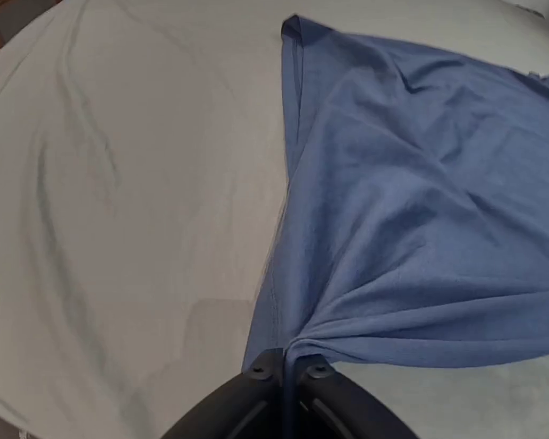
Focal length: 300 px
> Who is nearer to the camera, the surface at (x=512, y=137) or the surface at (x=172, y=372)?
The surface at (x=172, y=372)
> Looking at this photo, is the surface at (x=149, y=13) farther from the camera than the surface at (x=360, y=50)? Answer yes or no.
Yes
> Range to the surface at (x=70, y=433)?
15.1 cm
